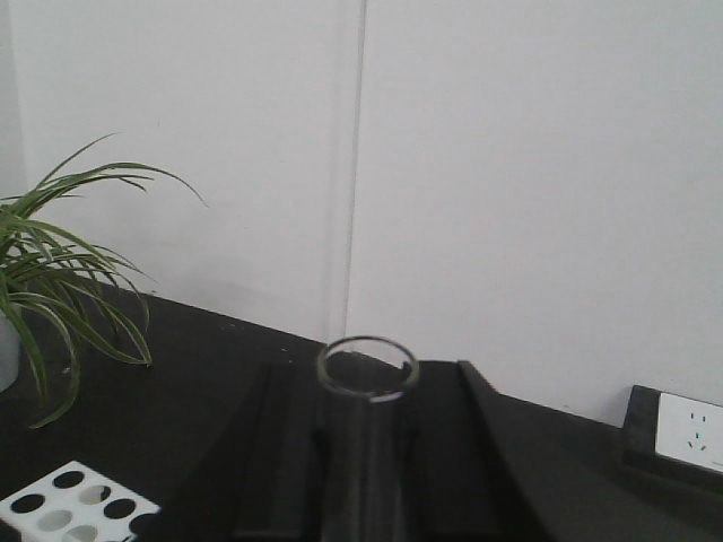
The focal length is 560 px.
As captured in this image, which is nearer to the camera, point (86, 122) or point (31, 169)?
point (86, 122)

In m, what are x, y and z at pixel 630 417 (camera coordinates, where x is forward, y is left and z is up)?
(0.711, -0.341, -0.208)

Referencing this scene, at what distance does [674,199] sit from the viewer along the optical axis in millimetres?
678

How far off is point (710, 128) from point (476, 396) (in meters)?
0.693

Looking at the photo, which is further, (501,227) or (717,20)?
(501,227)

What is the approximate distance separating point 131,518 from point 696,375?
66.4cm

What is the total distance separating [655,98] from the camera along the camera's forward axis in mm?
665

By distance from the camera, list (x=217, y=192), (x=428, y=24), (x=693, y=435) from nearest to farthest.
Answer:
(x=693, y=435), (x=428, y=24), (x=217, y=192)

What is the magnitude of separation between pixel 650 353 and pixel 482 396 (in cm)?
73.1

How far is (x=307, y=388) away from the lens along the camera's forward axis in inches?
3.90

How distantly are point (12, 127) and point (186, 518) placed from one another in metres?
1.299

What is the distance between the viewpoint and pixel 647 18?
65.2 centimetres

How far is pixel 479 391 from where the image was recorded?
98mm

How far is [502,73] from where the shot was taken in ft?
2.397

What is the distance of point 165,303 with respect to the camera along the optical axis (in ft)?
3.485

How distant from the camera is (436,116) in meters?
0.779

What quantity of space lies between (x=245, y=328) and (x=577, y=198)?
1.921 ft

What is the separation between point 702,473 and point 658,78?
1.516 ft

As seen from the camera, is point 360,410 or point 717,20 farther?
point 717,20

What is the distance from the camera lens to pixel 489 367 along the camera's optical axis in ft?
2.715

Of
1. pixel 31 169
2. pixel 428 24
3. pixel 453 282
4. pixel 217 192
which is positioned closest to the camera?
pixel 428 24

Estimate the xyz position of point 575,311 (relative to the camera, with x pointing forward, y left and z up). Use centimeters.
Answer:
(75.6, -28.9, -7.9)

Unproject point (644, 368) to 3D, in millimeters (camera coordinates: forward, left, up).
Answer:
(735, -371, -152)
